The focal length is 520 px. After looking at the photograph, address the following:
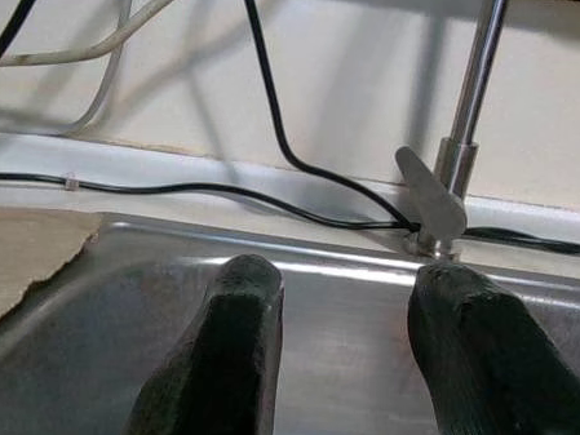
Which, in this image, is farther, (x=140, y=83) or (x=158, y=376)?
(x=140, y=83)

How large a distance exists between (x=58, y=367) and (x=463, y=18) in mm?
378

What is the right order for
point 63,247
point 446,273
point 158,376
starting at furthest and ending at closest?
point 63,247
point 446,273
point 158,376

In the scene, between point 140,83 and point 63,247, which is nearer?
point 63,247

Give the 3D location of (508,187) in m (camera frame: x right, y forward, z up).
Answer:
(0.196, 0.451, 0.027)

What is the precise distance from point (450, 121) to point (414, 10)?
95mm

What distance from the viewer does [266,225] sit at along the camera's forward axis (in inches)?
16.29

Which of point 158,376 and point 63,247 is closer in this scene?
point 158,376

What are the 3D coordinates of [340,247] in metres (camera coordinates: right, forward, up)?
(0.039, 0.384, -0.022)

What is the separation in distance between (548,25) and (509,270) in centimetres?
19.8

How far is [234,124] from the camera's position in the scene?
44.5 cm

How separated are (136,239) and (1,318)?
12.4cm

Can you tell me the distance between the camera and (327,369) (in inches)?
14.84

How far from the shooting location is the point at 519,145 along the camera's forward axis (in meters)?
0.437

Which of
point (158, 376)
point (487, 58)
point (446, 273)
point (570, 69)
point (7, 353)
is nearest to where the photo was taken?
point (158, 376)

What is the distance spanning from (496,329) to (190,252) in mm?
299

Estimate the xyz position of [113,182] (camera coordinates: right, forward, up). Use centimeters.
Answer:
(-15.0, 44.2, 3.0)

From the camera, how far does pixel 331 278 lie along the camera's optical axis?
36.0cm

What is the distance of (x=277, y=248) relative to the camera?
0.369 metres

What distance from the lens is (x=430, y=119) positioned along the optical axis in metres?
0.434

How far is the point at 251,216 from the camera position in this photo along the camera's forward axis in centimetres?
43.0

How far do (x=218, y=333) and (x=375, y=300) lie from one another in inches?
12.01

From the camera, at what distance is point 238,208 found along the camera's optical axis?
0.441 meters
